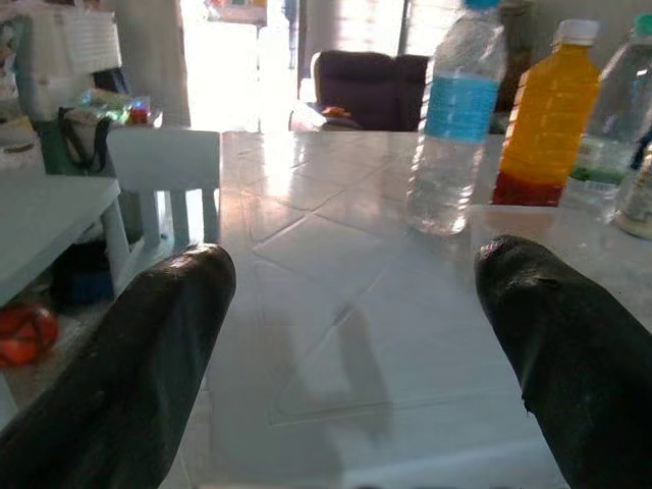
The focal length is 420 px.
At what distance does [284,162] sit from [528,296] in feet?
1.91

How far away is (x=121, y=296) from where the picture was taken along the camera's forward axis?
0.236 feet

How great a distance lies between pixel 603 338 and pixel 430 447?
6.23 inches

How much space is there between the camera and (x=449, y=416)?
21.4 centimetres

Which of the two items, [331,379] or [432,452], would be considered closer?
[432,452]

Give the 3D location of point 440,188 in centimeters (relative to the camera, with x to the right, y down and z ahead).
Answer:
(10.7, -5.3, 39.3)

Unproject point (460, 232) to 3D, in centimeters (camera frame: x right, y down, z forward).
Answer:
(13.7, -1.2, 42.7)

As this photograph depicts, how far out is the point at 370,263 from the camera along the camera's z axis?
14.08 inches

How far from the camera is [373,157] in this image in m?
0.70

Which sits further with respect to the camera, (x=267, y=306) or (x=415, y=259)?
(x=415, y=259)

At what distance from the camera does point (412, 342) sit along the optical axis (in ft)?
0.87

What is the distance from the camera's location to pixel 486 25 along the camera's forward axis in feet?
1.11

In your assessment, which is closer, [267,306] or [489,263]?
[489,263]

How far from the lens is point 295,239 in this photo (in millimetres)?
388

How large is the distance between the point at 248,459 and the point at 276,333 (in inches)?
3.51

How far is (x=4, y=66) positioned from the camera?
3.998ft

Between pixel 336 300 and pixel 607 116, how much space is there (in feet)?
1.16
